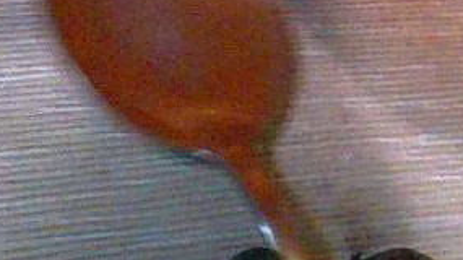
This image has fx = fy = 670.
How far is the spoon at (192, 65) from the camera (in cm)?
11.5
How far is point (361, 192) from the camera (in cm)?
10.4
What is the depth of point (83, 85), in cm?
10.5
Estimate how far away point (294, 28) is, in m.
0.11
